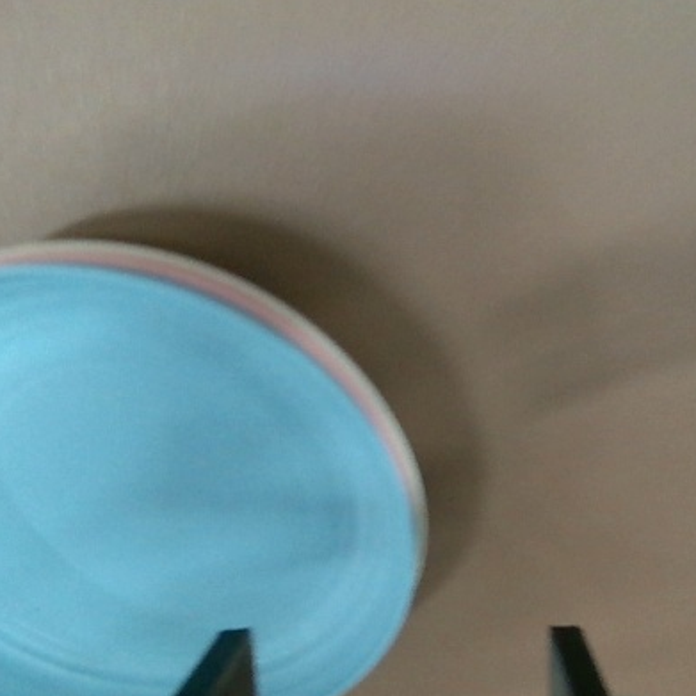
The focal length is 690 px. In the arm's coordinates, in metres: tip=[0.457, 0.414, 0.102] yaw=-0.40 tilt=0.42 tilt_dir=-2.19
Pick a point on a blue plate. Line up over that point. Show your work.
Blue plate: at (121, 476)
Where the gripper would land: (443, 415)
Gap right in the picture ≈ -0.111 m
Gap up in the picture ≈ -0.009 m
Picture right, in the arm's axes = (cos(yaw), sin(yaw)) = (cos(-0.40), sin(-0.40)) = (0.921, -0.389)
Picture up, in the arm's axes = (-sin(yaw), cos(yaw)) = (0.389, 0.921)
Move = gap right · picture right + gap up · picture up = -0.111 · (0.921, -0.389) + (-0.009) · (0.389, 0.921) = (-0.106, 0.035) m
New position = tip + move = (0.457, 0.414) + (-0.106, 0.035) = (0.351, 0.449) m
Length of the move = √((-0.106)² + 0.035²) = 0.112 m
Already lined up (within 0.02 m)? 0.112 ≥ 0.02, so no
